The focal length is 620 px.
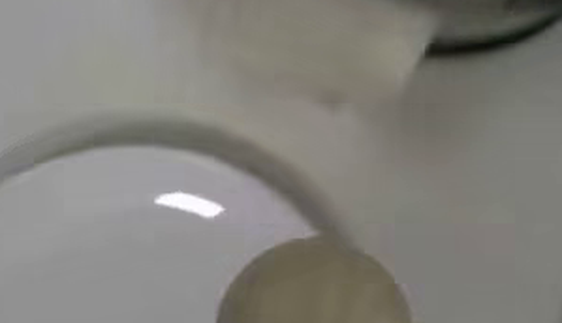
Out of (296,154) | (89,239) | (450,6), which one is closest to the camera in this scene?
(450,6)

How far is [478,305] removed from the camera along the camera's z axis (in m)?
0.485

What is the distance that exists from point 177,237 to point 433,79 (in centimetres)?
23.2

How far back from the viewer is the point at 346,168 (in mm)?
467

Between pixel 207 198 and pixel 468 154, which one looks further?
pixel 468 154

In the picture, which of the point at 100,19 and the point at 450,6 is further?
the point at 100,19

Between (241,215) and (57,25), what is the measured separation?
17.9cm

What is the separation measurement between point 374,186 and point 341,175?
0.028 metres

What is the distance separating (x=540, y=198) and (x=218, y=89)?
276 mm

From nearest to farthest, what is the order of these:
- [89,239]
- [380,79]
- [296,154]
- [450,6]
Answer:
[450,6]
[380,79]
[89,239]
[296,154]

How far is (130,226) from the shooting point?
417 millimetres

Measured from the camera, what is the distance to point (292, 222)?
426mm

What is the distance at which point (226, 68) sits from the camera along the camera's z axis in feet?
1.478

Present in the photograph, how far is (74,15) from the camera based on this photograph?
428 mm

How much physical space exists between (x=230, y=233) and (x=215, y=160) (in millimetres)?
53

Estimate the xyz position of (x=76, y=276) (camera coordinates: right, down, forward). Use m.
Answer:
(-0.138, 0.078, 0.410)

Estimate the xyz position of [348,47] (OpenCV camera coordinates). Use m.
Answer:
(0.034, -0.057, 0.320)

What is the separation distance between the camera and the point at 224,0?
45.3 cm

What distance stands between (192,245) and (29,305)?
115 millimetres

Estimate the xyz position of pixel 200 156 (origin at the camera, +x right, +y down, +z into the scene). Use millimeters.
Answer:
(-55, -2, 417)

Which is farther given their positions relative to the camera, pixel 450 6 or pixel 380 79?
pixel 380 79

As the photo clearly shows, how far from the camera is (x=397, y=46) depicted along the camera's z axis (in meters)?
0.321

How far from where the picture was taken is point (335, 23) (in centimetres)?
31.4
